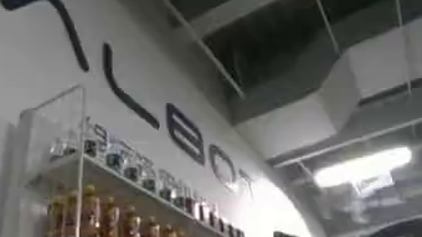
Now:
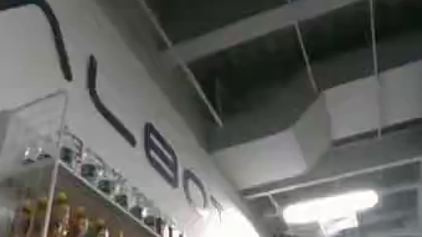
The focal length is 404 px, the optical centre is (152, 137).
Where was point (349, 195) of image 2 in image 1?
[381, 154]
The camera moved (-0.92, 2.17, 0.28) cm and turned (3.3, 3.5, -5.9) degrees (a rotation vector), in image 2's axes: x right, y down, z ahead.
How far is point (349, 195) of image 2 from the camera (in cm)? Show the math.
Same point in image 1: (381, 154)
Lens distortion: small
Corrected for the turn = (381, 154) rotated by (-3.3, -3.5, 5.9) degrees = (347, 198)
Parallax in y = 198 - 195 = 3 px, too small to triangulate
Depth by eye: about 303.5 cm
